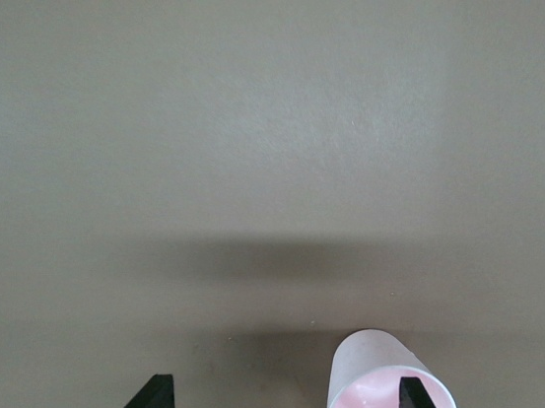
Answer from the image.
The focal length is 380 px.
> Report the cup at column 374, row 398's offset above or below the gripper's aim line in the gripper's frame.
Down 6.9 cm
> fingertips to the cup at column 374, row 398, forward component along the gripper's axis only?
12.0 cm
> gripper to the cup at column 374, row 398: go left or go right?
Right
